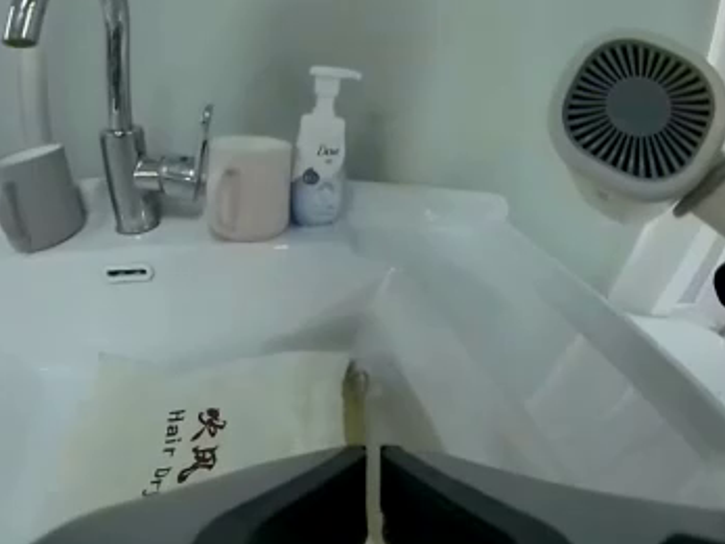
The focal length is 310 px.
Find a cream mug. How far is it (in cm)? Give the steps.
Pixel: (247, 187)
Edges: (207, 189), (289, 189)
Span in the image = 289 − 207 = 82 px
Physical span ≈ 7.8 cm
Depth = focal length × physical span / span in the image = 310 × 7.8 / 82 = 29.5 cm
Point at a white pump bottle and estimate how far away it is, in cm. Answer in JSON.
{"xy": [320, 151], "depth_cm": 30.3}
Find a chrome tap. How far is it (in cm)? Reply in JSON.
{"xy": [120, 57], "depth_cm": 19.2}
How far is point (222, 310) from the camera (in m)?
0.314
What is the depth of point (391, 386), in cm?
32.0
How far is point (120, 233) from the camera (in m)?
0.281
